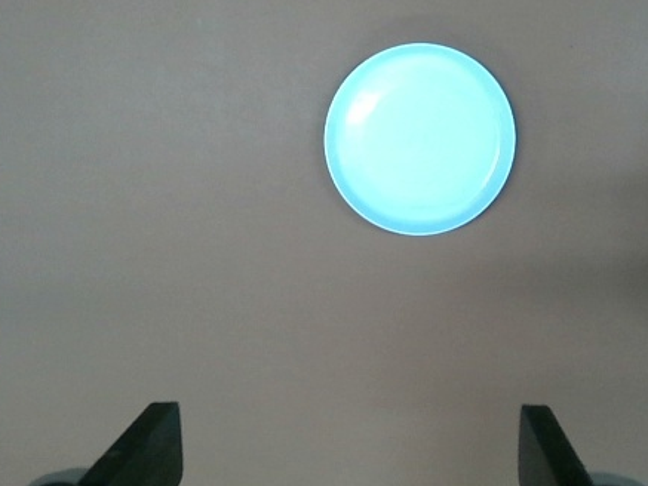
Query: What's the z-distance of the point at [389, 200] from the camera? Answer in a sentence.
Result: In camera coordinates, the point at [389, 200] has a depth of 57.5 cm.
Query: Measure the point at [611, 113] to the point at [310, 261], straight line. Answer in a sentence.
Result: The point at [310, 261] lies at a distance from the point at [611, 113] of about 33.6 cm.
Query: Where along the depth axis is the point at [590, 240], counting from the camera? Answer in a sentence.
Result: In this image, the depth of the point at [590, 240] is roughly 55.1 cm.
Query: Which of the point at [611, 113] and the point at [310, 261] is at the front, depth-wise? Answer in a sentence.
Result: Looking at the point at [611, 113] and the point at [310, 261], the camera sits closer to the point at [611, 113].
Query: Quick one: depth of the point at [632, 454]? Answer in a sentence.
Result: The point at [632, 454] appears at a camera distance of 58.4 cm.
Query: What's the length of the vector from the point at [467, 347] to the point at [82, 267]? Answer in a sentence.
Result: distance from the point at [467, 347] to the point at [82, 267] is roughly 42.7 cm
